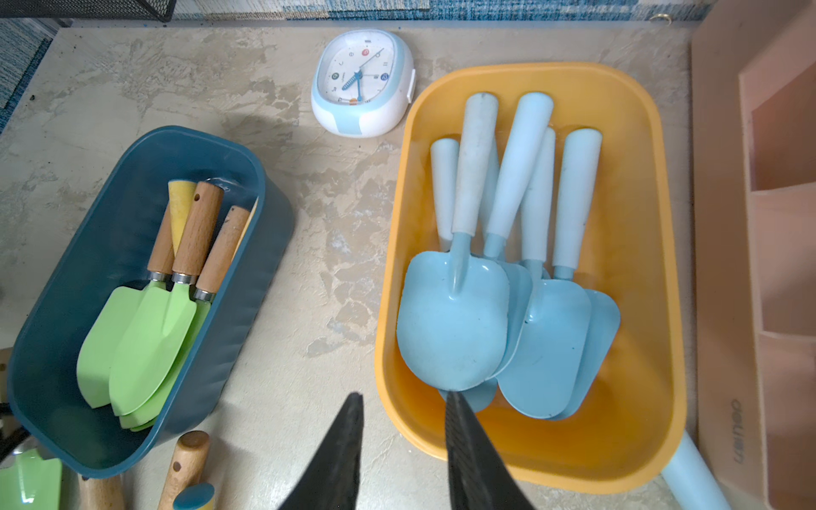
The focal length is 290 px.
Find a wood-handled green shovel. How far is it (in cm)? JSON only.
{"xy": [160, 324], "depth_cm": 26.1}
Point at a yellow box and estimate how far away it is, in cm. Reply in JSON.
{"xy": [604, 450], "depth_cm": 16.4}
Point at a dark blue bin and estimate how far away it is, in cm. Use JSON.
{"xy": [103, 261], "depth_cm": 27.1}
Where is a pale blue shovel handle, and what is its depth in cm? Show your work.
Pixel: (687, 475)
Edges: (672, 491), (708, 469)
Size in the image = sqrt((708 - 672)^2 + (491 - 469)^2) = 42 px
True size ≈ 2.4 cm
Distance = focal length * true size / size in the image = 290 * 2.4 / 42 = 16.6 cm
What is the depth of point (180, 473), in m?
0.219
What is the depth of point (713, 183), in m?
0.206
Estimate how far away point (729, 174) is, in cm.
19.3
